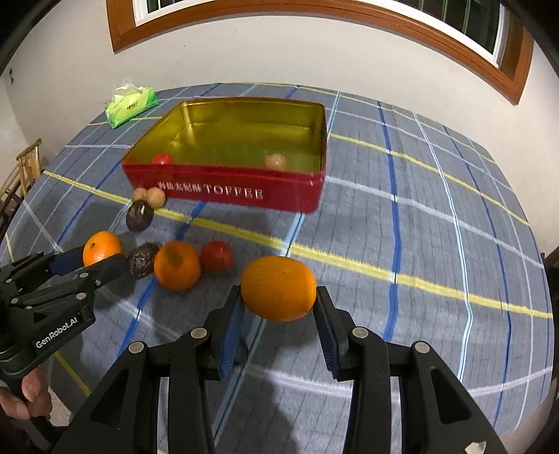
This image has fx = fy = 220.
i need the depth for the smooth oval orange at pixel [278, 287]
Its depth is about 10.2cm.
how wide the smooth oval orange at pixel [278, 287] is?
3.9cm
